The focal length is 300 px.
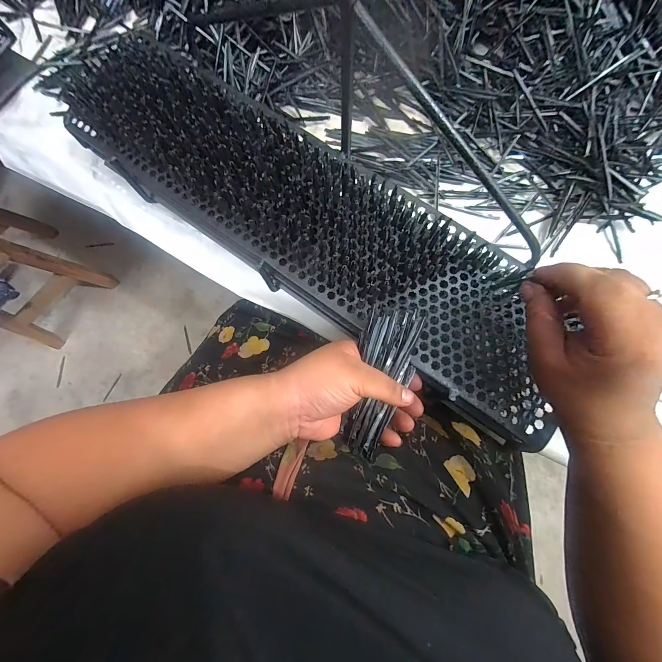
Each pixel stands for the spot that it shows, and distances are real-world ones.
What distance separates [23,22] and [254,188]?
53.2cm

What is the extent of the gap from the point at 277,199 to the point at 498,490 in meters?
0.391

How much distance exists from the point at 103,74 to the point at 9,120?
0.236 metres

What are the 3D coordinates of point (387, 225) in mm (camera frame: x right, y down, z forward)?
(56, -105, 300)

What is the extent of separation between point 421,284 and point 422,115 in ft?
0.942

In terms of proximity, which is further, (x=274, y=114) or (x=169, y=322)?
(x=169, y=322)

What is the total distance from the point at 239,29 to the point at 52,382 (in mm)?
975

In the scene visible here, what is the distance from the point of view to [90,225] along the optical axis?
1.017 metres

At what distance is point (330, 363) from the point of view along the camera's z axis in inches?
9.84

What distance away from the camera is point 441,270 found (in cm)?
29.1

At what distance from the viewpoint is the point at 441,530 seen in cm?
24.8

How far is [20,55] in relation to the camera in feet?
1.397

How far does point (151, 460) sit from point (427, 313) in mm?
261

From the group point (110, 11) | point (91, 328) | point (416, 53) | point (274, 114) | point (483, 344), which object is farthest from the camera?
point (91, 328)

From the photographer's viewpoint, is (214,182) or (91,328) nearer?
(214,182)

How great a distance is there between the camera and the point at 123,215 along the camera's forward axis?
0.424m

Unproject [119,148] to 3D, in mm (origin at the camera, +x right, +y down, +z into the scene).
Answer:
(-226, -195, 321)

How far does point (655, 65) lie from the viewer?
382mm

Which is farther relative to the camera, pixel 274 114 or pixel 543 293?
pixel 274 114

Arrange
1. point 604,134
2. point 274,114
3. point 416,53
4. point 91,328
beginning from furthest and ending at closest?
point 91,328 → point 416,53 → point 604,134 → point 274,114

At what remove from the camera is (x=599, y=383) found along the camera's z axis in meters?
0.184

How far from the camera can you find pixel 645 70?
385mm

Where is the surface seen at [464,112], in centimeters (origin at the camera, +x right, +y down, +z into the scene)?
(17.8, -29.2, 40.2)
